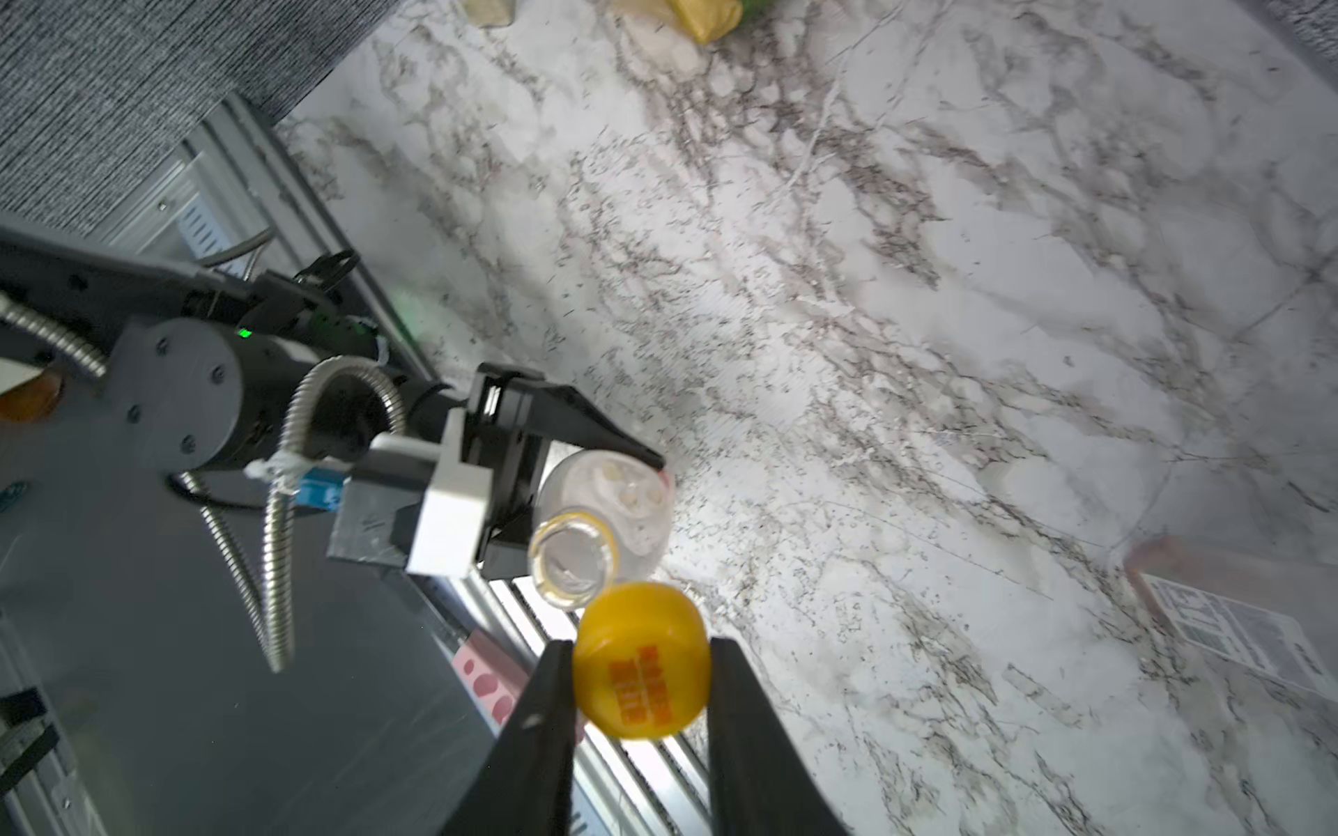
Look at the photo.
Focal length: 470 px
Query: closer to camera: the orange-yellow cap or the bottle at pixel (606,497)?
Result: The orange-yellow cap.
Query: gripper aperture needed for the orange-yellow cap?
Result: Approximately 2.6 centimeters.
